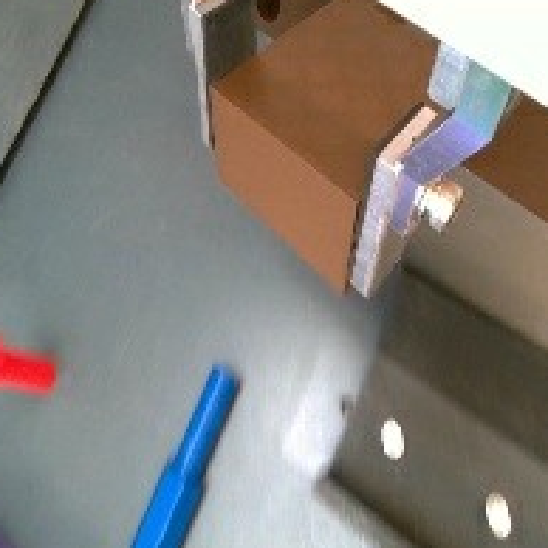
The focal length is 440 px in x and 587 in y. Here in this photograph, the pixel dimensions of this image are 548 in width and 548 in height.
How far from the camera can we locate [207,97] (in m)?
0.154

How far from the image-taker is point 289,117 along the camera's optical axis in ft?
0.463

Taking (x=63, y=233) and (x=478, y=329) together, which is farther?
(x=63, y=233)

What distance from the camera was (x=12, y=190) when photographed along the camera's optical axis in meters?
0.311

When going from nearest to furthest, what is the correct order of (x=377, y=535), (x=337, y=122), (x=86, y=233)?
1. (x=337, y=122)
2. (x=377, y=535)
3. (x=86, y=233)

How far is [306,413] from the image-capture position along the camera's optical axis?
0.770 ft

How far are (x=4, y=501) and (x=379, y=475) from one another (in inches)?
8.73

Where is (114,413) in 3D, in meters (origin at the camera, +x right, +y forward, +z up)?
(-0.094, 0.258, -0.062)

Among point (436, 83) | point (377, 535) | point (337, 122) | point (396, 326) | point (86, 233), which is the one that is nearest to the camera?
point (436, 83)

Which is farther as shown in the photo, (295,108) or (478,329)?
(478,329)

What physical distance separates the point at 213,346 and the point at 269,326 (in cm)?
3.4

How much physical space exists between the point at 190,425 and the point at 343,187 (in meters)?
0.145

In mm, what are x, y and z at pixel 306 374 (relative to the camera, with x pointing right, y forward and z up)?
(17, 239, -41)

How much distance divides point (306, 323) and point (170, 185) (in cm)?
11.2

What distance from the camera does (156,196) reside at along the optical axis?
0.929 feet

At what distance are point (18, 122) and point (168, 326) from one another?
0.542 feet

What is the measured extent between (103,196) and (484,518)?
259mm

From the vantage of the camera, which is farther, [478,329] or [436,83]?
[478,329]

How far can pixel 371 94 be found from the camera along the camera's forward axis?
0.148m

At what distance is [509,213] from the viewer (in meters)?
0.234

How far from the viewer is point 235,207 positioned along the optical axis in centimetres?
27.0

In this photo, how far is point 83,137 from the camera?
307mm

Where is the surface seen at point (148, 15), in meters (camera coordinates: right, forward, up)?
(-0.091, 0.317, 0.140)
